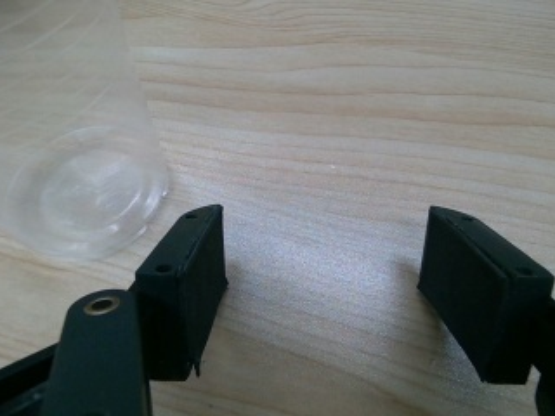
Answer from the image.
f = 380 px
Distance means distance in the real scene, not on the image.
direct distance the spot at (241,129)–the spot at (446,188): 7.4 cm.
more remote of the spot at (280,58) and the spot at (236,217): The spot at (280,58).
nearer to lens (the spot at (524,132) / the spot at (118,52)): The spot at (524,132).
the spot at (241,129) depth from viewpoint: 13.8 cm.
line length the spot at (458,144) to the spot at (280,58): 8.0 cm.
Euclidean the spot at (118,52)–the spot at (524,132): 16.5 cm.
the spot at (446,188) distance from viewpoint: 12.2 cm.
